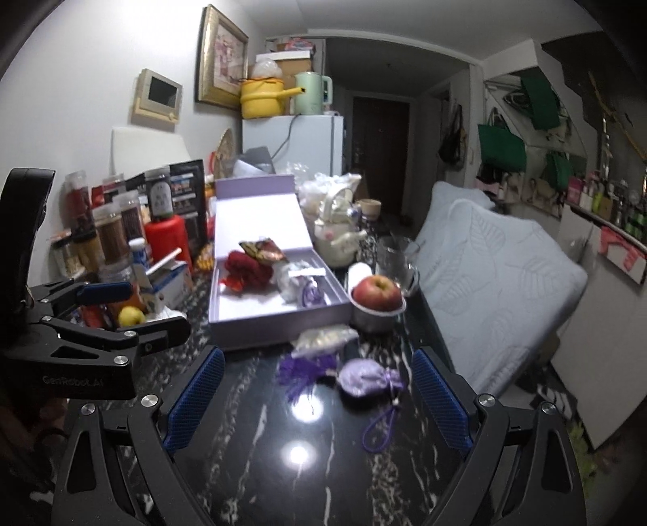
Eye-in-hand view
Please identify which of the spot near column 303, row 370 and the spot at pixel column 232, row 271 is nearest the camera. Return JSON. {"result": "spot near column 303, row 370"}
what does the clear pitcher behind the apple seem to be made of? clear glass or plastic
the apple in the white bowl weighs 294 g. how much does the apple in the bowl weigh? the apple weighs 294 g.
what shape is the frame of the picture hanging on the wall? rectangular
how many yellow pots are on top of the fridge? just one
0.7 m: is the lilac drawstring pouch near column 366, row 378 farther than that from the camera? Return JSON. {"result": false}
